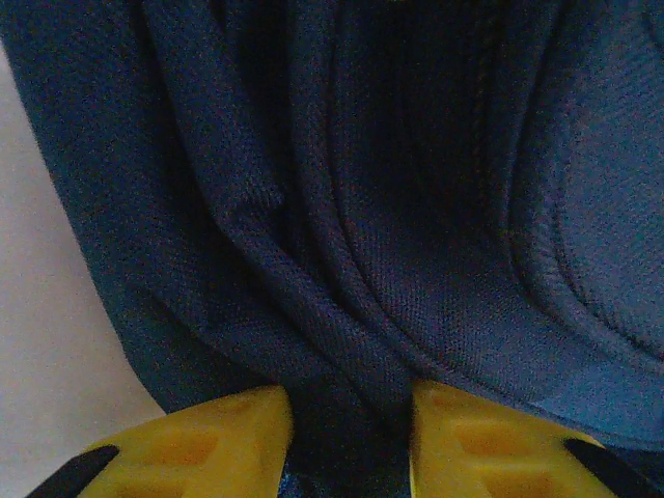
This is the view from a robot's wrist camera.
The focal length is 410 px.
Q: How far would I have to move to get from pixel (233,376) to pixel (215,134) in a straight line? I need it in cm.
A: Estimated: 5.1 centimetres.
Q: What's the 3D distance pixel (98,404) to pixel (390,324)? I need it in cm.
A: Somewhere around 6.5 centimetres.
Q: Pixel (98,404) closer than 5.9 centimetres to the lens? Write 1 for yes and 0 for no.
A: 0
Q: Not the pixel distance, the real one: how far is pixel (184,43) from pixel (342,317)? I need it in cm.
A: The distance is about 5.8 centimetres.
Q: What's the range from the camera to pixel (342,317)? I need it in cm.
A: The camera is 8.3 centimetres from pixel (342,317).
Q: How far does the camera sit from pixel (215,134)? I need it in cm.
A: That's 7.3 centimetres.
Q: What is the depth value of pixel (233,376)? I need it in cm.
A: 8.9 centimetres from the camera.
